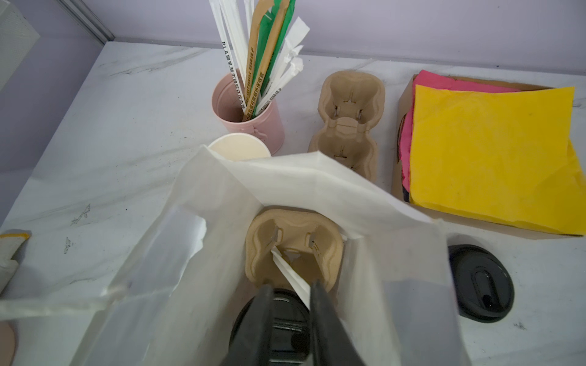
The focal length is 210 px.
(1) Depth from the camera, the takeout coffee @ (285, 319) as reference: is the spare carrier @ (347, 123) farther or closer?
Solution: Farther
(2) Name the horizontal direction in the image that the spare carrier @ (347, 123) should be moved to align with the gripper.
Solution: Left
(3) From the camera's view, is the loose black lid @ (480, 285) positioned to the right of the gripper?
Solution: Yes
